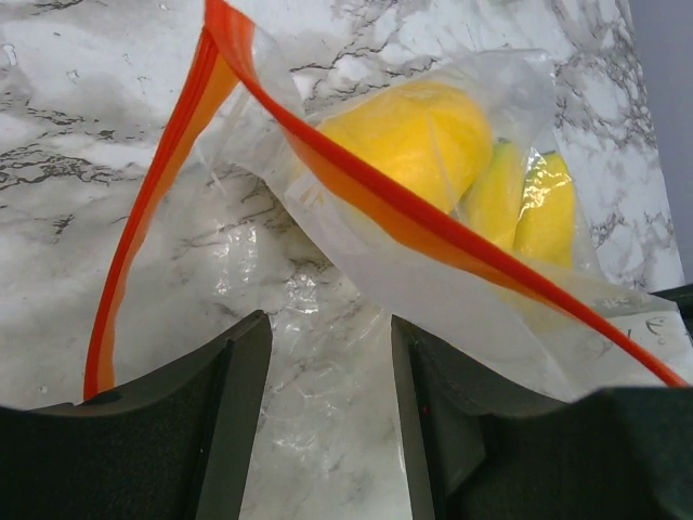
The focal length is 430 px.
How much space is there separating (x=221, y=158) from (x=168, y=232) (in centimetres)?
3.9

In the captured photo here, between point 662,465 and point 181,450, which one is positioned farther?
point 181,450

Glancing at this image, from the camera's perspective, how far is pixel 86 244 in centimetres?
14.5

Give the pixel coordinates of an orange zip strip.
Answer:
[357, 184]

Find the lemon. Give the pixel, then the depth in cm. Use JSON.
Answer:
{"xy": [417, 135], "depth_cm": 17.7}

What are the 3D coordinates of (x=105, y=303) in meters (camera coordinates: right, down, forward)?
(-0.085, 0.013, 0.146)

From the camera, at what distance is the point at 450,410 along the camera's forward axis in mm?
67

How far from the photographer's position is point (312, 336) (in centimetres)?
19.5

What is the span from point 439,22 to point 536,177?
127 mm

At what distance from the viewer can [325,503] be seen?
7.51 inches

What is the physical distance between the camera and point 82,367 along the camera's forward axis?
0.14 m

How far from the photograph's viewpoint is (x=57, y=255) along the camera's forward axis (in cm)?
13.9

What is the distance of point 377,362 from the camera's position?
21.7cm

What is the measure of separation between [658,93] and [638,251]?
0.755ft

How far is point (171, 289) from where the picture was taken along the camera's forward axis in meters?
0.16

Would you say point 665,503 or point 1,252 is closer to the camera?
point 665,503

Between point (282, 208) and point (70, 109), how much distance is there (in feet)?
0.28

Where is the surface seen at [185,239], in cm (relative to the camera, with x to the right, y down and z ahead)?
(-6.4, -1.0, 16.5)

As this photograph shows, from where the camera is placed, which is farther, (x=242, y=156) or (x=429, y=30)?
(x=429, y=30)

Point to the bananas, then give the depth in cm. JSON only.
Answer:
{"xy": [525, 206], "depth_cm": 23.0}
